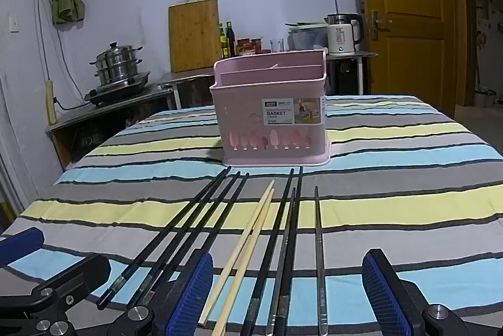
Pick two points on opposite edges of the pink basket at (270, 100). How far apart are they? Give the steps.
Real span: about 13.8 cm
Opposite edges: (216, 112), (325, 107)
Apparent span = sqrt((325 - 216)^2 + (112 - 107)^2) = 109 px
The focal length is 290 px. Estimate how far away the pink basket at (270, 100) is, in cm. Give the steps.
Depth = focal length * real span / apparent span = 290 * 13.8 / 109 = 36.7 cm
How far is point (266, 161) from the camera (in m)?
0.378
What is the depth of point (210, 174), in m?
0.372
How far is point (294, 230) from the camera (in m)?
0.260
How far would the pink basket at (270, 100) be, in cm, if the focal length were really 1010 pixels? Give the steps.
Depth = focal length * real span / apparent span = 1010 * 13.8 / 109 = 127.9 cm
